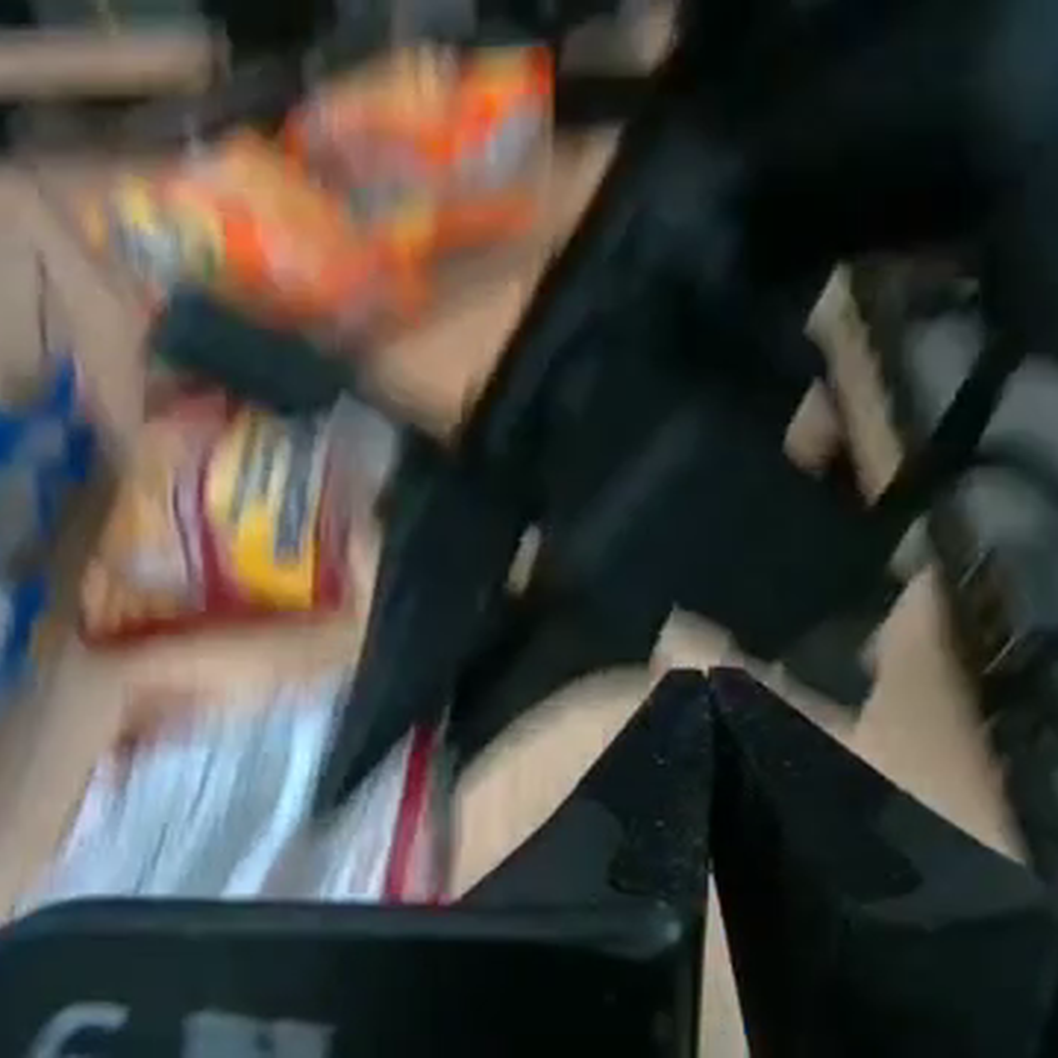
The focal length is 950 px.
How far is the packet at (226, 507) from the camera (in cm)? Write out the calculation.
Actual size ≈ 10.1 cm
Opposite edges: (107, 525), (339, 491)
Size in the image = √((339 - 107)² + (525 - 491)²) = 234 px
Depth = focal length · actual size / size in the image = 950 · 10.1 / 234 = 41.0 cm
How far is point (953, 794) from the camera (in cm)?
38.3
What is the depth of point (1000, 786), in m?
0.386
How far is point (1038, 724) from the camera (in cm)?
38.7
